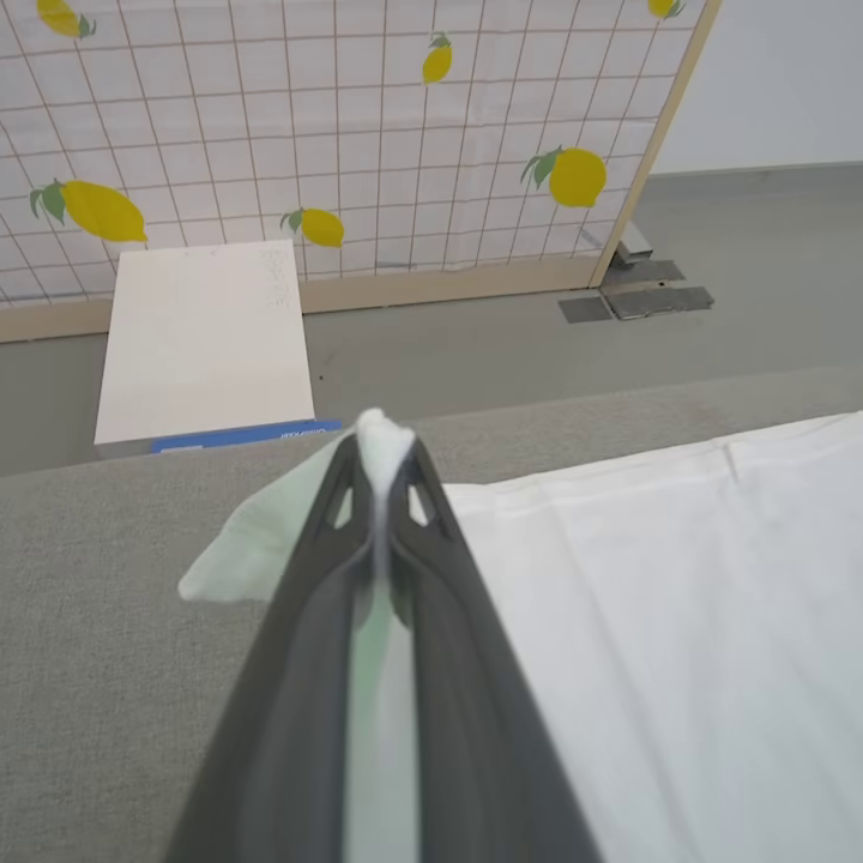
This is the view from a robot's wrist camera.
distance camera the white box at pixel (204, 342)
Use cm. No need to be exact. 67 cm.
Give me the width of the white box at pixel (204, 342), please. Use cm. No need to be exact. 22 cm.
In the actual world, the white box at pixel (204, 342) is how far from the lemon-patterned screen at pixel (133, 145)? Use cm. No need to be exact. 23 cm.
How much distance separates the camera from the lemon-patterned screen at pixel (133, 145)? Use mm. 637 mm.
